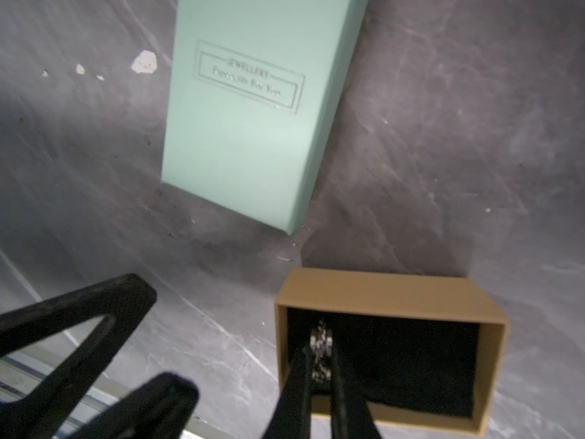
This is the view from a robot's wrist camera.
Estimate the distance that separates the spot at pixel column 79, row 217 and the spot at pixel column 351, row 370. I need it in inches.
Answer:
6.4
Determine the additional camera distance of the spot at pixel column 79, row 217 over the spot at pixel column 509, row 25. I need it in inches.
Answer:
3.1
I'd like the distance from the camera to the spot at pixel column 42, row 131. I need it in inches.
Answer:
5.5
For this image, determine the depth of the spot at pixel column 69, row 318. I need it in inches.
Answer:
3.3
Out of the spot at pixel column 151, row 361 and the spot at pixel column 351, row 370, which is closer in?
Answer:
spot at pixel column 351, row 370
